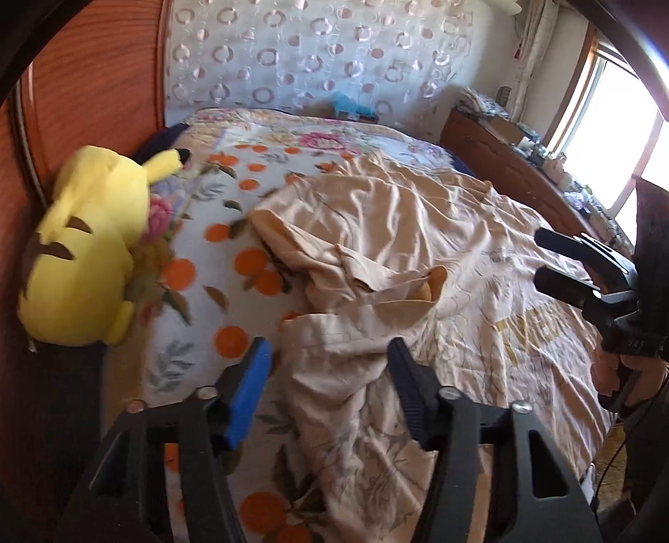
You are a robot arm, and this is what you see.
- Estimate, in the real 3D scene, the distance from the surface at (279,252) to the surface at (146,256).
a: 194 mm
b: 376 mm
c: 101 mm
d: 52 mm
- b
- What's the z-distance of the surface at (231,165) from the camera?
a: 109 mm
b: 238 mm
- b
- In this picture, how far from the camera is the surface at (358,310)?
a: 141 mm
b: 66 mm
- a
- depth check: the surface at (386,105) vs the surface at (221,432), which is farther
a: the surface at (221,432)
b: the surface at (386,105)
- b
